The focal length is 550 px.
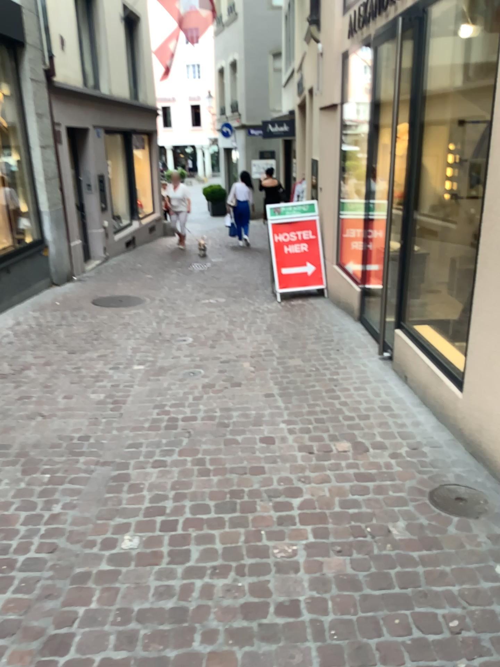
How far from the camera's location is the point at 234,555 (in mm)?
2260

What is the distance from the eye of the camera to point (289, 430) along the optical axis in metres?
3.37

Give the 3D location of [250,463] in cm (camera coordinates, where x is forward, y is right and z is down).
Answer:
(299, 1, 75)

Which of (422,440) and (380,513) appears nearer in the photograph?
(380,513)

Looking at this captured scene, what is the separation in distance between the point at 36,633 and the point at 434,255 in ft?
10.8

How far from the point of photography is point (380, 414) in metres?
3.53

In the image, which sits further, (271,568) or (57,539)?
(57,539)

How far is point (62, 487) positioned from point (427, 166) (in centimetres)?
320

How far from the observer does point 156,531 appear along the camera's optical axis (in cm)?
244

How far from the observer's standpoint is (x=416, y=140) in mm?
3996

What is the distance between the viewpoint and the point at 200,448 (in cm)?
319

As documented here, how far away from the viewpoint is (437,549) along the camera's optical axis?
88.1 inches

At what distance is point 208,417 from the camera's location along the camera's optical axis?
361 centimetres

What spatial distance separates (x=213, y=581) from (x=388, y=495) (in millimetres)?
975

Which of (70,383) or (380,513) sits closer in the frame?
(380,513)

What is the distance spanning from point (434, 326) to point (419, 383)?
0.41m

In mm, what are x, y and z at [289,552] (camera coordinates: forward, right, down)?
(2256, 165, 927)

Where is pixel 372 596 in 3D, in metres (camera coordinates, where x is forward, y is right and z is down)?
(2.00, 0.45, 0.99)

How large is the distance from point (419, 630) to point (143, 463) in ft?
5.50

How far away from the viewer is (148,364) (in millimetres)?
4625

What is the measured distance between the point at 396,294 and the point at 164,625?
3.25m

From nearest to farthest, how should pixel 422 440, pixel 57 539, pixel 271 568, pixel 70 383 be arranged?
pixel 271 568
pixel 57 539
pixel 422 440
pixel 70 383

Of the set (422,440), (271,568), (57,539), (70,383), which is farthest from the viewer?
(70,383)
